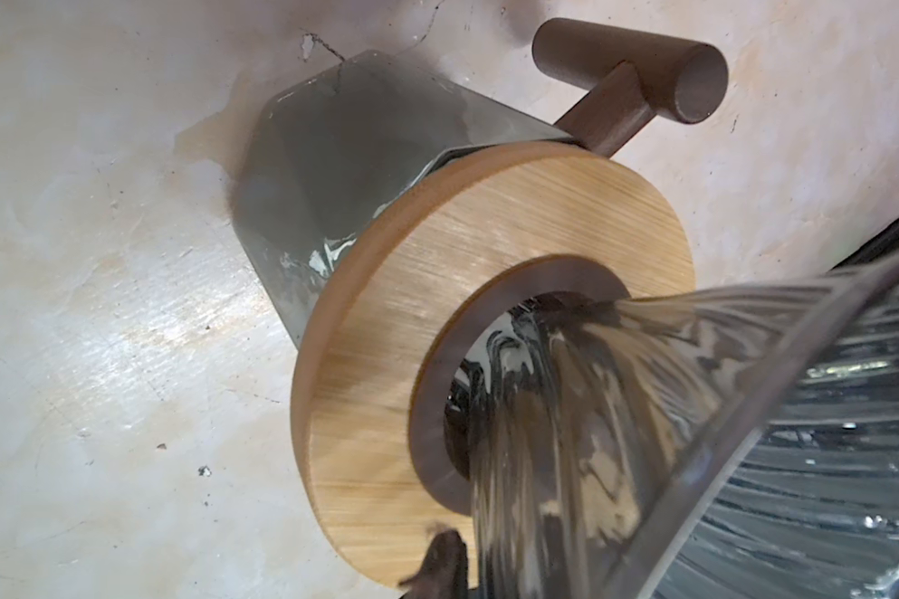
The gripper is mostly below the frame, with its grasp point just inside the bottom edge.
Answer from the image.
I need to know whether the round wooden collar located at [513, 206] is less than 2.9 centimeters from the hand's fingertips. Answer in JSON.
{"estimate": false}
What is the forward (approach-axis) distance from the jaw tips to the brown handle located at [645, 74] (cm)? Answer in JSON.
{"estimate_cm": 9.4}
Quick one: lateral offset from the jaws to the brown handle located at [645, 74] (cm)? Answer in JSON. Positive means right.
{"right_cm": 4.1}
